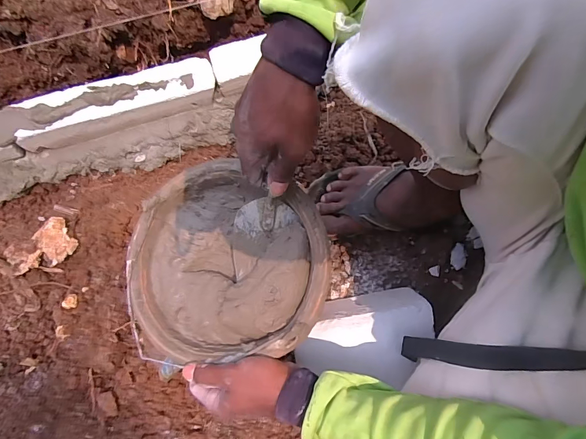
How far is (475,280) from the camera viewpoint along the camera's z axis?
580 mm

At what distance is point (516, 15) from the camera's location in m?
0.142

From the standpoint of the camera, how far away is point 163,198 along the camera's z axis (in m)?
0.448

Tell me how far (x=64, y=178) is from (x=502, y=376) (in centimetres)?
82.0

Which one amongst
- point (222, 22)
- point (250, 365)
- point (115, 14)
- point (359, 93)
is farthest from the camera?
point (222, 22)

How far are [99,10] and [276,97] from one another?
55.0cm

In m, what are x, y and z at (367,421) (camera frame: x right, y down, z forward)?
(0.070, 0.189, 0.323)

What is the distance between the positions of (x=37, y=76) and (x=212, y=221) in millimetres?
517

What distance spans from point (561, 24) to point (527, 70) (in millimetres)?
21

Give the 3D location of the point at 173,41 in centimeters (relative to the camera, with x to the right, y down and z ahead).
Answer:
(-23.1, -34.3, 66.1)

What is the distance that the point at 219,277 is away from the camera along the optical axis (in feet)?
1.465

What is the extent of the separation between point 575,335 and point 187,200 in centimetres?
46.0

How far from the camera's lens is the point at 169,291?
451mm

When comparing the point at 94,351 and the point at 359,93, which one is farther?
the point at 94,351

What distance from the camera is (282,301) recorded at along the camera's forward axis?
0.386m

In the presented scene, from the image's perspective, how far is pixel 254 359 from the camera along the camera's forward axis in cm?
37.4

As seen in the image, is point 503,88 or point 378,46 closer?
point 503,88

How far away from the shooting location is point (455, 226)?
0.583 m

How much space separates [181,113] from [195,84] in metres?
0.071

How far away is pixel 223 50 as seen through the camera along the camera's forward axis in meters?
0.679

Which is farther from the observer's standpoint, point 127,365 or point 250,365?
point 127,365

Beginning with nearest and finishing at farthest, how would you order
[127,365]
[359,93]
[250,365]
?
1. [359,93]
2. [250,365]
3. [127,365]

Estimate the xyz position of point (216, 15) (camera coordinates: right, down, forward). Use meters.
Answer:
(-0.142, -0.377, 0.635)
